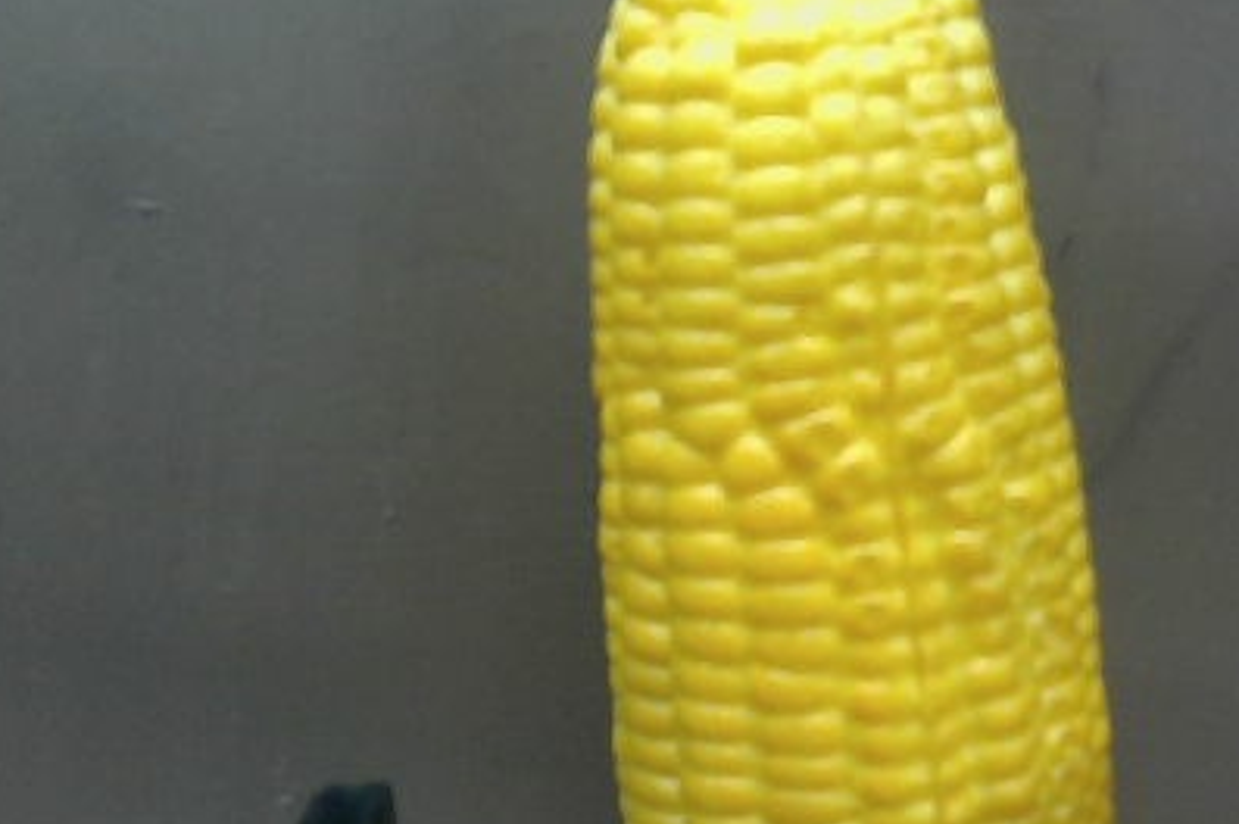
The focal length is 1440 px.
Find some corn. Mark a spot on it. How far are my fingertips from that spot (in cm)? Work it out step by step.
Where the fingertips would meet: pixel (825, 810), depth ≈ 16.0 cm
Corn: pixel (853, 632), depth ≈ 12.5 cm
Ahead = object depth − fingertip depth = 12.5 − 16.0 = -3.5 cm
Right of the fingertips ≈ 0.0 cm
Down from the fingertips ≈ -2.8 cm
Distance = √(ahead² + right² + down²) = √((-3.5)² + 0.0² + (-2.8)²) = 4.5 cm
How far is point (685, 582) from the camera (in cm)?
13.0
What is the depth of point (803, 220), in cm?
12.4
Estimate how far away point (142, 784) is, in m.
0.18
